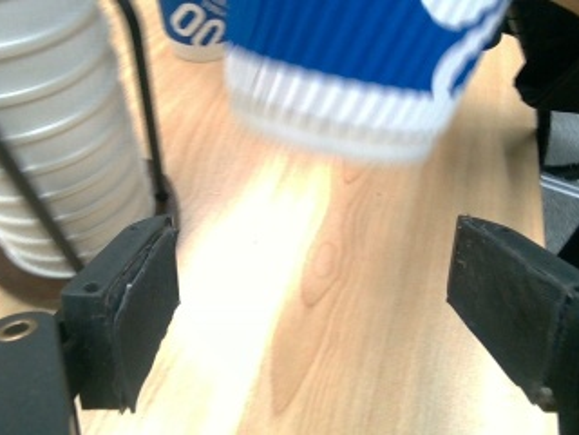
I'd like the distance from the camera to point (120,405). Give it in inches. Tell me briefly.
About 2.7 inches from the camera.
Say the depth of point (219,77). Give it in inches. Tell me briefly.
That's 12.9 inches.
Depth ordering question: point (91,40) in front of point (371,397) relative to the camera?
yes
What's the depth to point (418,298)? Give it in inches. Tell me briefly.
It's about 8.9 inches away.
